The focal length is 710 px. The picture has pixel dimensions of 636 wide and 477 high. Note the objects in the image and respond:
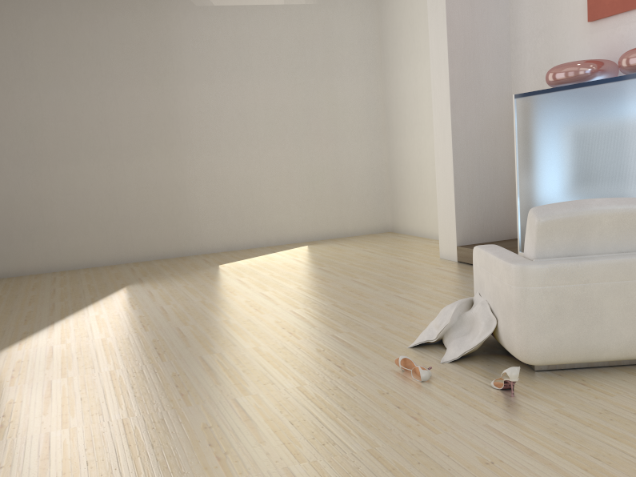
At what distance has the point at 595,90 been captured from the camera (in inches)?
207

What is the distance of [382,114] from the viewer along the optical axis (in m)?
10.1

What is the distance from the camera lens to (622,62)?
16.8ft

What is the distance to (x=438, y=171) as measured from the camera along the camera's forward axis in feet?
24.3

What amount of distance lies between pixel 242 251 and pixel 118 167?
1916 mm

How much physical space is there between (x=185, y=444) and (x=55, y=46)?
22.7 ft

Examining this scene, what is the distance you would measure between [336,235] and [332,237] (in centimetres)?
6

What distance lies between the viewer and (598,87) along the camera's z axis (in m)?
5.24

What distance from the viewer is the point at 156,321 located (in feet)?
18.1

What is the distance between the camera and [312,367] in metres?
4.02

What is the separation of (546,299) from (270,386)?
146 centimetres

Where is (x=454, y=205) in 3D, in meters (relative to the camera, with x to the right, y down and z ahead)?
(1.36, -0.33, 7.20)

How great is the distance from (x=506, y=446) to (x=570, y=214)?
4.27 feet

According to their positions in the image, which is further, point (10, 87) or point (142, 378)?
point (10, 87)

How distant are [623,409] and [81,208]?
7224mm

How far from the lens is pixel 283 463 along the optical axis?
2.77 metres

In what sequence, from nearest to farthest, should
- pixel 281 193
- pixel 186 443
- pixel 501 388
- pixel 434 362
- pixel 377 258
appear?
pixel 186 443 → pixel 501 388 → pixel 434 362 → pixel 377 258 → pixel 281 193

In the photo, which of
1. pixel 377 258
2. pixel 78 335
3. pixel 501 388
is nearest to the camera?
pixel 501 388

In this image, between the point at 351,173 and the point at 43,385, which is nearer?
the point at 43,385

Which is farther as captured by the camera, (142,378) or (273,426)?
(142,378)

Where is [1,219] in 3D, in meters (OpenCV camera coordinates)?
(-3.86, -0.23, 8.50)

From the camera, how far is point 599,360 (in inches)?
142

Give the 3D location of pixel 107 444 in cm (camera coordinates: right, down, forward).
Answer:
(-93, 91, 308)
